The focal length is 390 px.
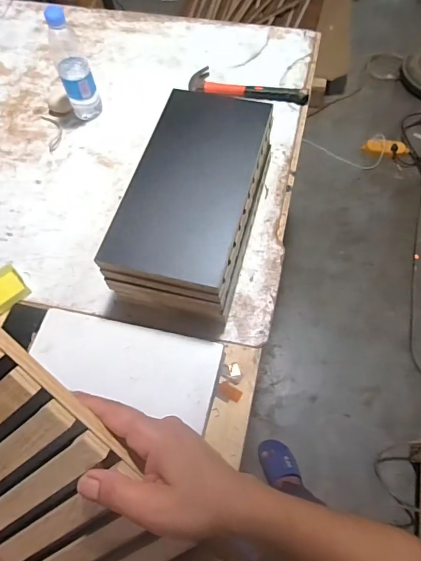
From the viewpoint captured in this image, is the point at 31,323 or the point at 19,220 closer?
the point at 31,323

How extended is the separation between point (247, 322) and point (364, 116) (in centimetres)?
148.5

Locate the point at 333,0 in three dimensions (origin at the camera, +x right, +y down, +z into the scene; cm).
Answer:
(63.1, -142.2, 198.8)

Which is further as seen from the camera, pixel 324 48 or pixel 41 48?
pixel 324 48

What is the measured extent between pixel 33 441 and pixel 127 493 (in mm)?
72

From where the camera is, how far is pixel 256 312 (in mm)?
642

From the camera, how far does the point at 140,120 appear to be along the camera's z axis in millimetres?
851

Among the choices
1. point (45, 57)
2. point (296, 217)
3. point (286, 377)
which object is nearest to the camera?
point (45, 57)

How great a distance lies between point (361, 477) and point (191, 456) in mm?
1175

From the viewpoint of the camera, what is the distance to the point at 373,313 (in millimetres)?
1456

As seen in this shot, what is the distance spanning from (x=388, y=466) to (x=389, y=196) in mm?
1036

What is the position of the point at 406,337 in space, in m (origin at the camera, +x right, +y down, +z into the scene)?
(0.732, 0.214, 1.403)

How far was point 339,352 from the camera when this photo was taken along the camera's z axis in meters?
1.440

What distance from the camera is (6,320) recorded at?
2.218ft

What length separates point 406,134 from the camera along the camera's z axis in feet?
5.757

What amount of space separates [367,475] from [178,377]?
0.936 m

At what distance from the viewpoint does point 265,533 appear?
263mm

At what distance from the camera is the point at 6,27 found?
1029 millimetres

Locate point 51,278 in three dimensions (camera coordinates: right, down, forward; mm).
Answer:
(-279, -2, 707)

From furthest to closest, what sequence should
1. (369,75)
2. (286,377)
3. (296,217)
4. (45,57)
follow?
(369,75) > (296,217) > (286,377) > (45,57)

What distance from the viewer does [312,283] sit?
151.5cm

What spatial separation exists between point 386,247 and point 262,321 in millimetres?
1100

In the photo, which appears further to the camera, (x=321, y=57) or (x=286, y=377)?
(x=321, y=57)
